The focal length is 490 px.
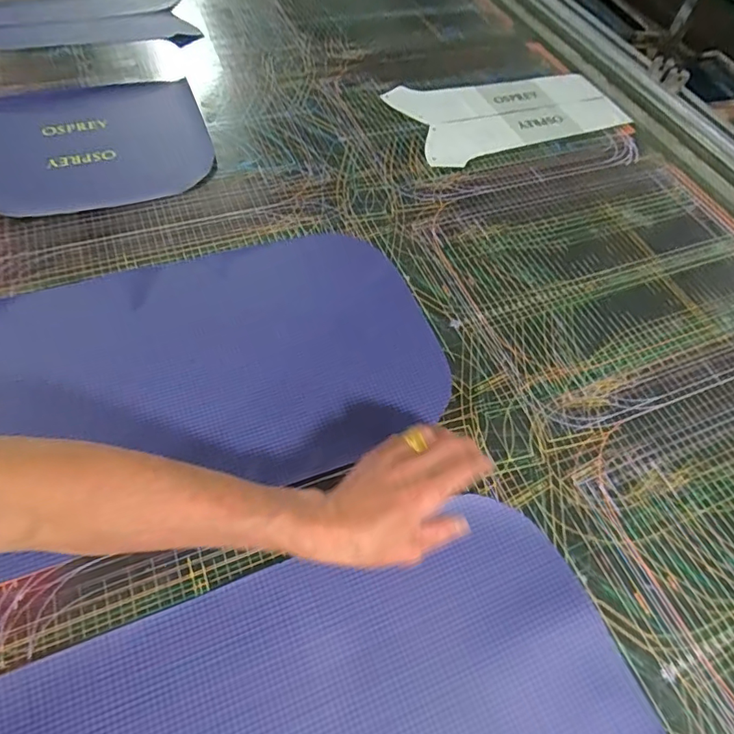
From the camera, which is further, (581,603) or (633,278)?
(633,278)

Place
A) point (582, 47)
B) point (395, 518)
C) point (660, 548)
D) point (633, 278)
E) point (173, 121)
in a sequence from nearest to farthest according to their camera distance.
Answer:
1. point (395, 518)
2. point (660, 548)
3. point (633, 278)
4. point (173, 121)
5. point (582, 47)

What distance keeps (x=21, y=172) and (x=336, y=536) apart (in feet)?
2.385

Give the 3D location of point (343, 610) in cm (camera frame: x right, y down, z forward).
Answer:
(-2.0, 20.6, 41.5)

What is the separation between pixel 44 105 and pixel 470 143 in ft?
2.114

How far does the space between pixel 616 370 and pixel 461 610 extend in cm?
32.2

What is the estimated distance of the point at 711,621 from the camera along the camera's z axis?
430 millimetres

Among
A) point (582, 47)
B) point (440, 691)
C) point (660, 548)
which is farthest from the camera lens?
point (582, 47)

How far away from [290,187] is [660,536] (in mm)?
601

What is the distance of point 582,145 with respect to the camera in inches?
30.47

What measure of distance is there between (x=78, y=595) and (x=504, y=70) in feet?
3.156

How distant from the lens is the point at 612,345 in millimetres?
582

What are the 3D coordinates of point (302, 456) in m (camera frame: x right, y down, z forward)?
(-0.064, 0.088, 0.484)

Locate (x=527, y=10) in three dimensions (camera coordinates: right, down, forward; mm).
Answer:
(317, -705, 972)

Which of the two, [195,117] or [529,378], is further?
[195,117]

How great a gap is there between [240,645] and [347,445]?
195mm

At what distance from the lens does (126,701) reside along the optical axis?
0.383 metres

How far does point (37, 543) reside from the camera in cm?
29.8

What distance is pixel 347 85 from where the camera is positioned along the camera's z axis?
2.636 feet

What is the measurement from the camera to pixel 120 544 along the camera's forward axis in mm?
315

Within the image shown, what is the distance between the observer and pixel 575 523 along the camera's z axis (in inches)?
18.49

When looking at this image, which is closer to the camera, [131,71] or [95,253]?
[95,253]

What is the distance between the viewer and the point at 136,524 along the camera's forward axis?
12.41 inches
